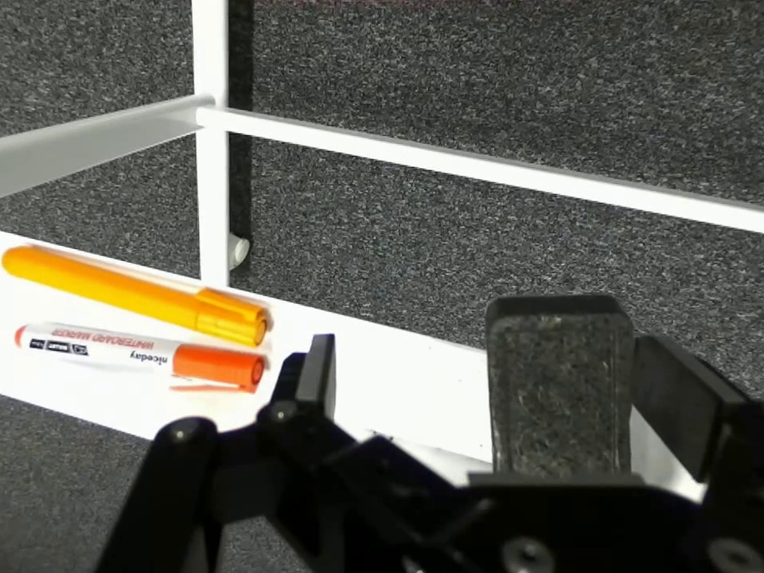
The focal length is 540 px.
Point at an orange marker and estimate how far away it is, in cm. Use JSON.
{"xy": [204, 311], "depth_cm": 25.5}
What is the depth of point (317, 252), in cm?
113.4
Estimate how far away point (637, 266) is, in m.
0.983
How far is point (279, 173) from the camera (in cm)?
107.9
